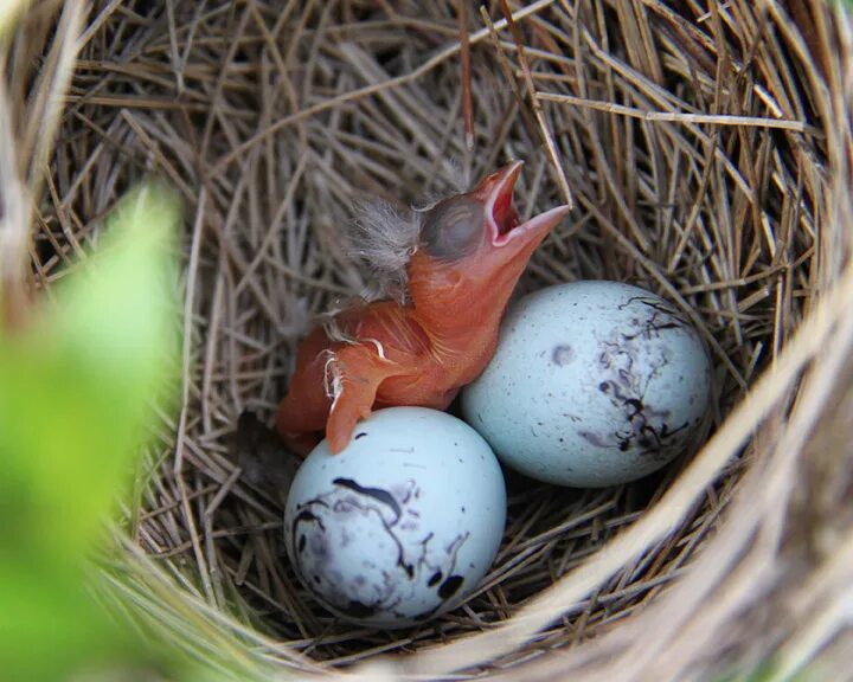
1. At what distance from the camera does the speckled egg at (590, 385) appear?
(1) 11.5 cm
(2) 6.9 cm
1
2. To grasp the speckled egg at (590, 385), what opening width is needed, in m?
0.018 m
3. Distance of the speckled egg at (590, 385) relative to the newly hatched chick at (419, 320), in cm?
1.9 cm
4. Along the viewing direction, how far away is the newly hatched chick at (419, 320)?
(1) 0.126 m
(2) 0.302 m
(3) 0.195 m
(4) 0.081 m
1
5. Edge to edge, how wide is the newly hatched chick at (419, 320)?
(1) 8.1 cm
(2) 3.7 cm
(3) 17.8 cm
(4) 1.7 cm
4
